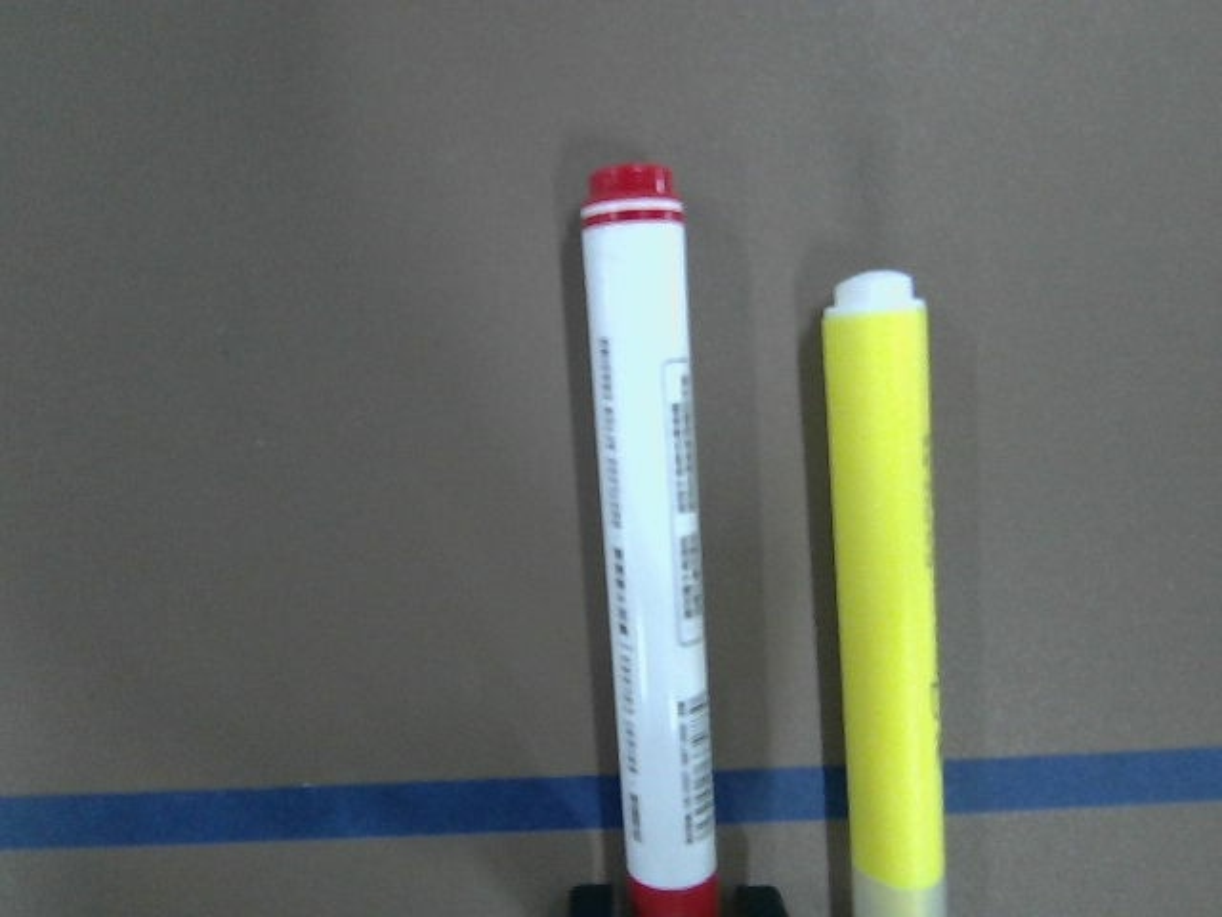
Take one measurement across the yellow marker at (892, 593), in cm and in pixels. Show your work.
Real size ~ 1.4 cm
Opposite edges: (839, 596), (934, 592)
Size in the image = sqrt((934 - 839)**2 + (596 - 592)**2) = 95 px
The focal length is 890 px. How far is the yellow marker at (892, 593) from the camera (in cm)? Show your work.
Distance = focal length * real size / size in the image = 890 * 1.4 / 95 = 13.1 cm
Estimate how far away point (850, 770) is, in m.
0.146
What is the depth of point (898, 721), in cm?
13.8
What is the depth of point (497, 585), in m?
0.149
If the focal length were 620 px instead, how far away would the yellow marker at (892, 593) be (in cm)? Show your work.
Distance = focal length * real size / size in the image = 620 * 1.4 / 95 = 9.1 cm
